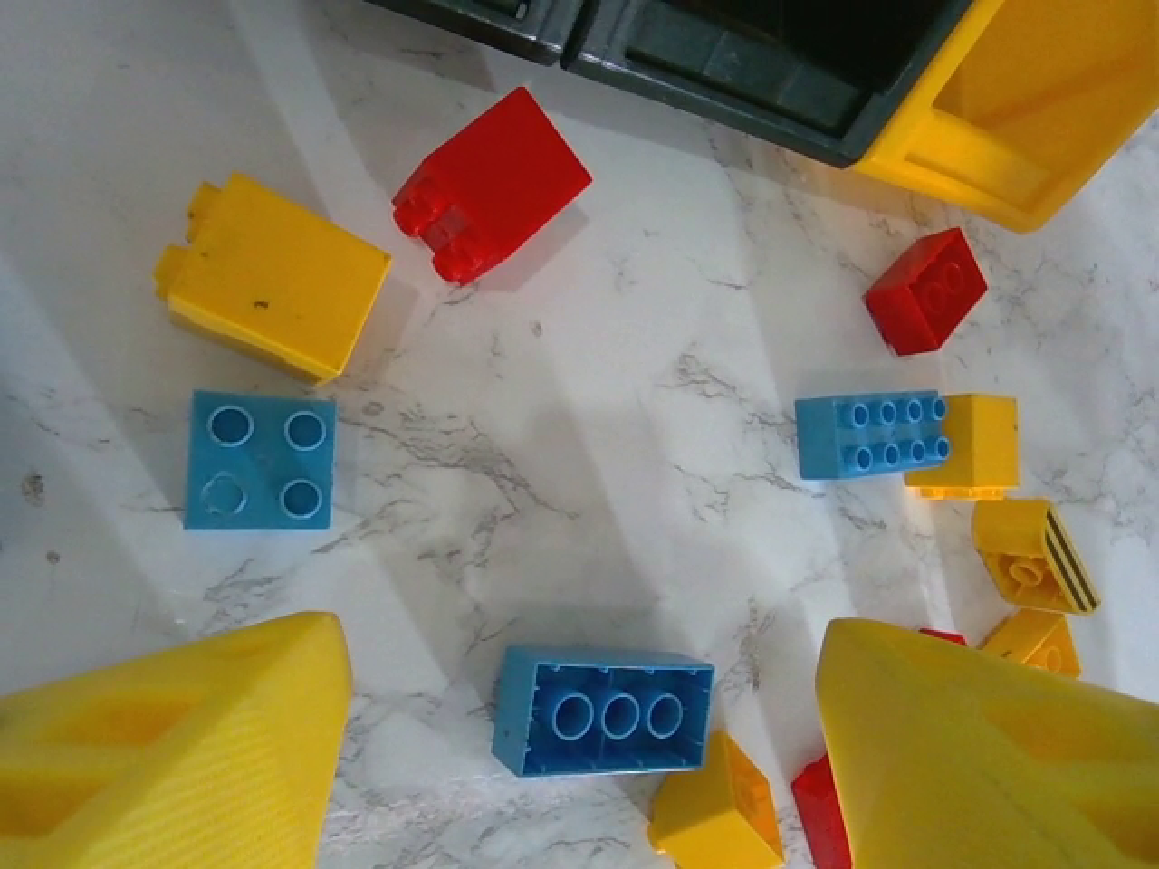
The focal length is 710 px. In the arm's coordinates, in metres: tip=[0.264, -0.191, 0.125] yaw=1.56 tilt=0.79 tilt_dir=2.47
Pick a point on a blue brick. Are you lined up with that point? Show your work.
Blue brick: at (602, 710)
Where the gripper would land if it went straight down: (366, 565)
Gap right in the picture ~ 0.061 m
Gap up in the picture ~ -0.041 m
Picture right, in the arm's axes = (cos(yaw), sin(yaw)) = (cos(1.56), sin(1.56)) = (0.011, 1.000)
Picture up, in the arm's axes = (-sin(yaw), cos(yaw)) = (-1.000, 0.011)
Move = gap right * picture right + gap up * picture up = 0.061 * (0.011, 1.000) + (-0.041) * (-1.000, 0.011) = (0.042, 0.061) m
Target = tip + move = (0.264, -0.191) + (0.042, 0.061) = (0.306, -0.130) m
Length of the move = sqrt(0.042**2 + 0.061**2) = 0.074 m
Lined up (within 0.02 m)? 0.074 >= 0.02, so no
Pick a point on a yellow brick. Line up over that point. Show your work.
Yellow brick: at (1036, 554)
Where the gripper would land if it went straight down: (366, 565)
Gap right in the picture ~ 0.278 m
Gap up in the picture ~ -0.007 m
Picture right, in the arm's axes = (cos(yaw), sin(yaw)) = (cos(1.56), sin(1.56)) = (0.011, 1.000)
Picture up, in the arm's axes = (-sin(yaw), cos(yaw)) = (-1.000, 0.011)
Move = gap right * picture right + gap up * picture up = 0.278 * (0.011, 1.000) + (-0.007) * (-1.000, 0.011) = (0.010, 0.278) m
Target = tip + move = (0.264, -0.191) + (0.010, 0.278) = (0.274, 0.087) m
Length of the move = sqrt(0.010**2 + 0.278**2) = 0.278 m
Lined up before moving (within 0.02 m)? 0.278 >= 0.02, so no
